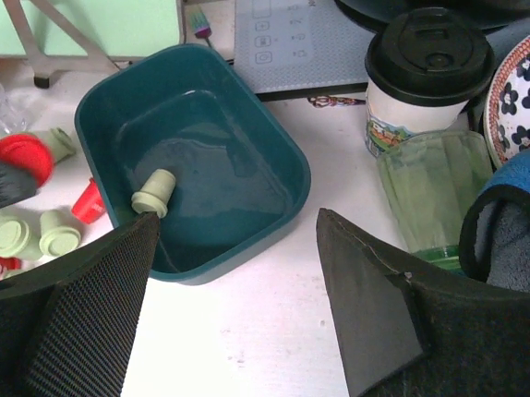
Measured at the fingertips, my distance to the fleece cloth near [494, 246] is 18cm.
